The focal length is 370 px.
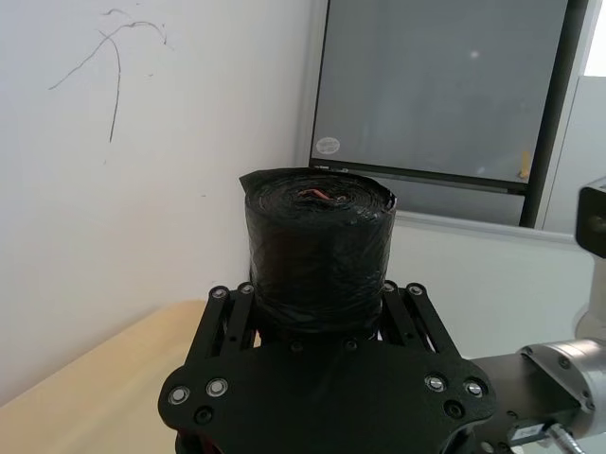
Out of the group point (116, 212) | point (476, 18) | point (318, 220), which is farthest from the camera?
point (476, 18)

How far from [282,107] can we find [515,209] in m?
0.765

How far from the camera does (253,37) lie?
0.741 m

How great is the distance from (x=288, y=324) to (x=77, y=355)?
1.339 feet

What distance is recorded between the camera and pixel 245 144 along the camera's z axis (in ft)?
2.647

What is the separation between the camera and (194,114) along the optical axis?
1.955 ft

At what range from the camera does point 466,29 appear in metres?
1.086

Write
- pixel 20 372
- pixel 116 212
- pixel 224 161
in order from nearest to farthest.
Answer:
pixel 20 372
pixel 116 212
pixel 224 161

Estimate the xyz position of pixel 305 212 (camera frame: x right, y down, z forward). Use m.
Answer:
(0.001, -0.005, 0.125)

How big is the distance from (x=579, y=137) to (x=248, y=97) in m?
0.959

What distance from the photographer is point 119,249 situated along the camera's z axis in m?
0.483

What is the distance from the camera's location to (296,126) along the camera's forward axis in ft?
3.833

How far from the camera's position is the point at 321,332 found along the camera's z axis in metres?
0.135

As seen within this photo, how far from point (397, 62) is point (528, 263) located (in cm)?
69.7

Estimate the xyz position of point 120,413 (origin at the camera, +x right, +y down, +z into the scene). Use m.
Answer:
(-0.224, 0.229, 0.455)

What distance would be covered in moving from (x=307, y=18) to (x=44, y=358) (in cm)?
100.3

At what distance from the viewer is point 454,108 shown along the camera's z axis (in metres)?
1.127

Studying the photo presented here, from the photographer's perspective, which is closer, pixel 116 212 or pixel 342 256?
pixel 342 256

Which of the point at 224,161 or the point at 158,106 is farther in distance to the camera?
the point at 224,161

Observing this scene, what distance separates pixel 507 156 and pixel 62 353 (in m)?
1.188

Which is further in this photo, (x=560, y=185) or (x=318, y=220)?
(x=560, y=185)

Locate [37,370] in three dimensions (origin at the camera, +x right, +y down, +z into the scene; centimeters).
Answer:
(-27.2, 14.6, 37.9)

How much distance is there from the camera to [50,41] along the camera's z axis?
34.0cm
